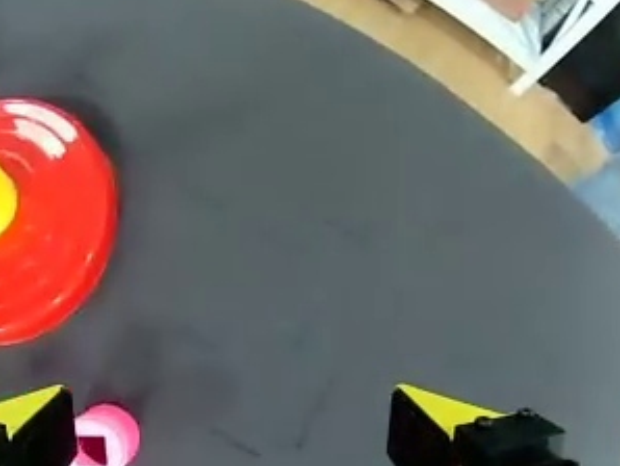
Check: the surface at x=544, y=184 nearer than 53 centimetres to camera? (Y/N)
Y.
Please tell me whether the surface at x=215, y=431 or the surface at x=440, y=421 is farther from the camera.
Measured from the camera, the farther of the surface at x=215, y=431 and the surface at x=440, y=421 is the surface at x=215, y=431.
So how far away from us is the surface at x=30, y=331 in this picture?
The distance between the lens and the surface at x=30, y=331 is 21.7 centimetres.
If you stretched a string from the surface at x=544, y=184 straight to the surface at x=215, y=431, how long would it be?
Taking depth into account, the surface at x=544, y=184 and the surface at x=215, y=431 are 34.7 centimetres apart.
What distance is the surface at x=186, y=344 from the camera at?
The surface at x=186, y=344 is at a depth of 25.5 centimetres.
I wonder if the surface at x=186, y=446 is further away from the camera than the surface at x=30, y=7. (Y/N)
N.
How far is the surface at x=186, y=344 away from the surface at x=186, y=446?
The actual distance between the surface at x=186, y=344 and the surface at x=186, y=446 is close to 6.4 centimetres.
